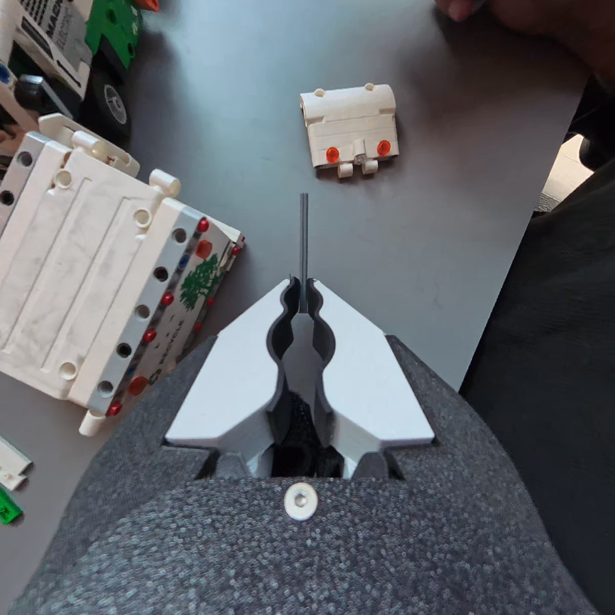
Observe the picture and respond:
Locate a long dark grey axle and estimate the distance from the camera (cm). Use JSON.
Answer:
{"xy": [303, 241], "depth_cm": 16.5}

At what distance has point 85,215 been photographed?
4.03 inches

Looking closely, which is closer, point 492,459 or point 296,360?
point 492,459

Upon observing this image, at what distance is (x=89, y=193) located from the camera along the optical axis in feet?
0.34

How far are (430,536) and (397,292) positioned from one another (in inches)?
5.52

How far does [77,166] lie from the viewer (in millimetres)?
102

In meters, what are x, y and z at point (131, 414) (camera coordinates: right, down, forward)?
(-0.045, 0.028, 0.069)

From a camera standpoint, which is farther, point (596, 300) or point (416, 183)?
point (416, 183)

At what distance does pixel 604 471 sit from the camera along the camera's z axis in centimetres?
10.6

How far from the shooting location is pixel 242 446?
2.53 inches

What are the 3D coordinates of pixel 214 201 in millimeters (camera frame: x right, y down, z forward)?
(-59, -65, 170)

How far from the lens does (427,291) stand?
6.82 inches

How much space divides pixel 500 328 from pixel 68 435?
0.26m

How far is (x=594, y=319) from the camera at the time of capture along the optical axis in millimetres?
126

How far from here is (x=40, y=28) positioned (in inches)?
4.28

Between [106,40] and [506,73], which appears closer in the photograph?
[106,40]

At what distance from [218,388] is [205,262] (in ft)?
0.23

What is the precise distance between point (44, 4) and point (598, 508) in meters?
0.29
